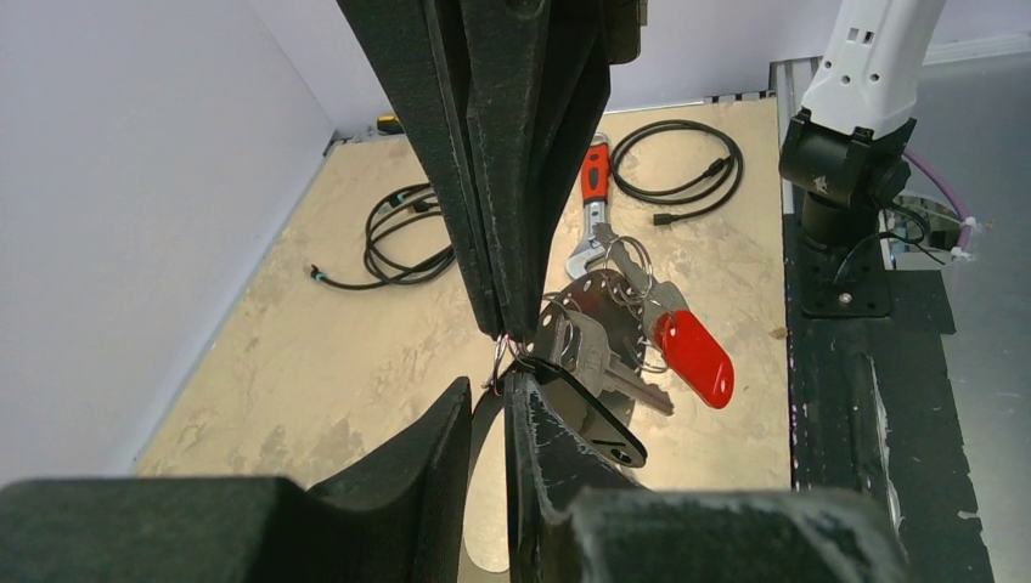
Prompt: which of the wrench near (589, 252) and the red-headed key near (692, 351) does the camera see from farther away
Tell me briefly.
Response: My answer is the wrench.

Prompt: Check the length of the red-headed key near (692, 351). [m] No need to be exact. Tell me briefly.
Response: I'd guess 0.04 meters.

